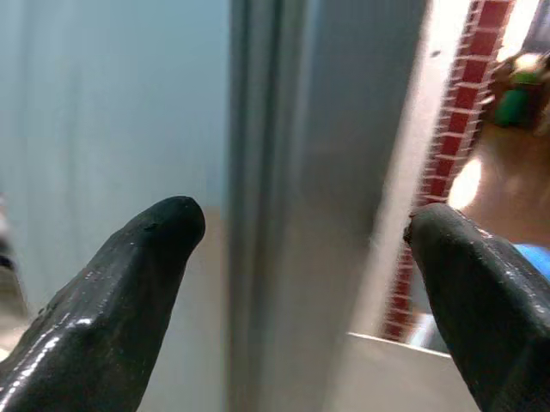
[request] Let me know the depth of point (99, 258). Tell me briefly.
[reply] Maybe 2.7 inches.
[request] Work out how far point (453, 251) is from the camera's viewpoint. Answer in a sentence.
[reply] That's 3.0 inches.
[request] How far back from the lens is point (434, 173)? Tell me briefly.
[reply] Somewhere near 28.9 inches.
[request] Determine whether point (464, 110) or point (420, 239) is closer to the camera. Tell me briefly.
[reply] Point (420, 239), by the look of it.
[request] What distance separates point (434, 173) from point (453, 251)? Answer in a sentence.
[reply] The distance is about 28.5 inches.
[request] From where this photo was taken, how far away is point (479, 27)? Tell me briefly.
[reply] 23.8 inches or so.
